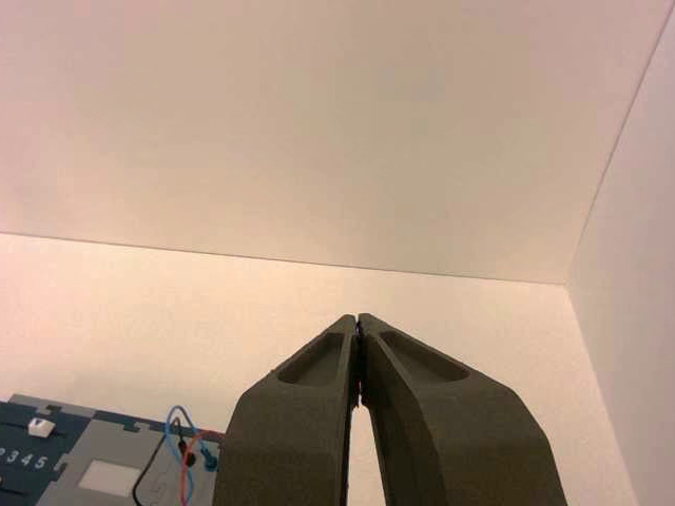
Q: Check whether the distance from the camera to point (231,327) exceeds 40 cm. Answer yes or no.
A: yes
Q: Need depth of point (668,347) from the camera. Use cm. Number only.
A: 45.4
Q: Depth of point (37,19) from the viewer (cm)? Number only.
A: 59.0
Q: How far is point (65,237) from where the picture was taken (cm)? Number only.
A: 83.2
